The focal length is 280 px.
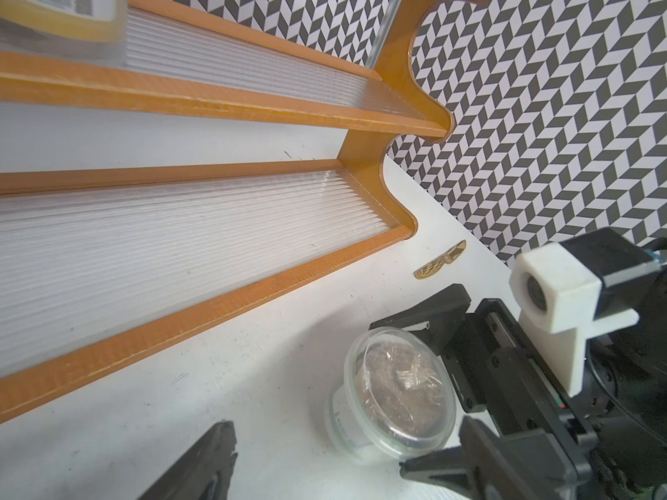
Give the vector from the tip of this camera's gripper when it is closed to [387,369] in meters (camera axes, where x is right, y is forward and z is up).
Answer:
(0.036, 0.087, -0.017)

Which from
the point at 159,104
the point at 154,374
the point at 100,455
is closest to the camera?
the point at 159,104

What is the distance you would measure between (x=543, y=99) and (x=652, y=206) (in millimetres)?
246

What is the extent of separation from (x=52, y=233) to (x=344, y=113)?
25.4 centimetres

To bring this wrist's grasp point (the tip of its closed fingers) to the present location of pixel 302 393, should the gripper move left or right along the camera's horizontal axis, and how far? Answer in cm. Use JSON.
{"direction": "left", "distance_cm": 2.5}

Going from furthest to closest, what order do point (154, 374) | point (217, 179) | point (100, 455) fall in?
point (217, 179) > point (154, 374) > point (100, 455)

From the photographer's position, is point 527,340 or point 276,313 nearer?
point 527,340

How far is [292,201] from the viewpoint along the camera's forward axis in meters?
0.39

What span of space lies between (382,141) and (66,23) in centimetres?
38.5

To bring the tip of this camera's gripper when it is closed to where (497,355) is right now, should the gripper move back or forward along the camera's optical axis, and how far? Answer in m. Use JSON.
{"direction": "forward", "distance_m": 0.089}

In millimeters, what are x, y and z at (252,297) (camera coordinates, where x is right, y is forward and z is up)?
(-70, 241, -40)

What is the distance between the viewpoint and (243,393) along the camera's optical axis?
8.20 inches

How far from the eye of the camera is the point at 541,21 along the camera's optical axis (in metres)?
0.52

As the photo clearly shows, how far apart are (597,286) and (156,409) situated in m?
0.26

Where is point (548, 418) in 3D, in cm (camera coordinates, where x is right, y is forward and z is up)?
(11.5, 14.7, -8.5)

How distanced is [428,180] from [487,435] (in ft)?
2.30

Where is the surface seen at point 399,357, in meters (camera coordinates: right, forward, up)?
(0.045, 0.187, -0.069)

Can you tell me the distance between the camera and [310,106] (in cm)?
20.4

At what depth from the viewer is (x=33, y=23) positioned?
0.361 feet

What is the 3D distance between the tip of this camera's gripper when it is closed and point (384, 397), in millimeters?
85

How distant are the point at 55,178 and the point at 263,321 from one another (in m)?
0.22

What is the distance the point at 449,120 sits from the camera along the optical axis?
0.37 metres

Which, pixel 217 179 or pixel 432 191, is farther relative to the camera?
pixel 432 191

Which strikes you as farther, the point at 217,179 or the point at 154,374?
the point at 217,179

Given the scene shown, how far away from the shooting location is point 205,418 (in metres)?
0.19

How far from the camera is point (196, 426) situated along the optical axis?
183 millimetres

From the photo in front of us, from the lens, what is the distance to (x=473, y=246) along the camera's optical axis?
0.57 m
